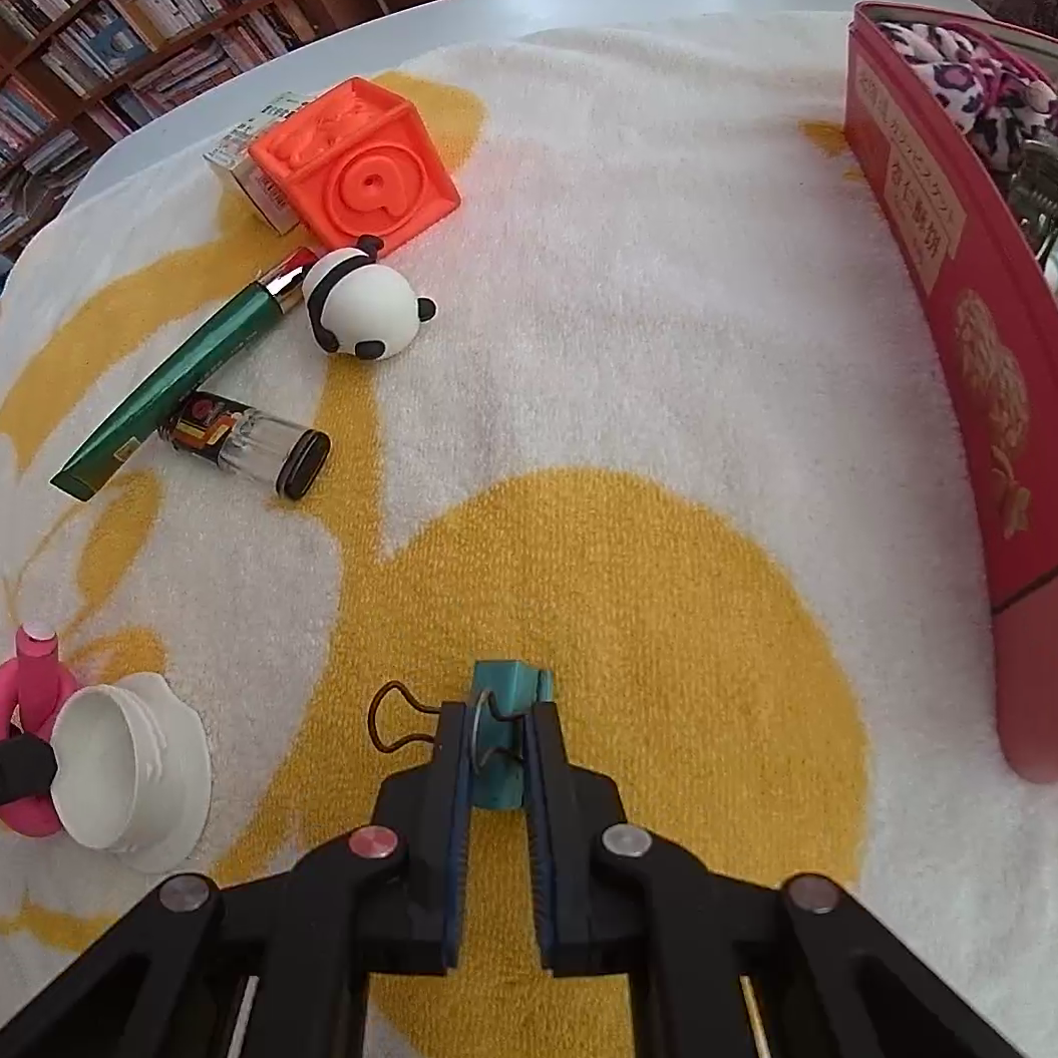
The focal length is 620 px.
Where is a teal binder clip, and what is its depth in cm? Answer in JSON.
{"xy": [518, 684], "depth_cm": 12.6}
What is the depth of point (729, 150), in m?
0.175
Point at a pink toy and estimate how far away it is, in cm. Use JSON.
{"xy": [34, 684], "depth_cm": 15.8}
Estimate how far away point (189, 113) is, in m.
0.376
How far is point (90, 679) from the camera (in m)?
0.186
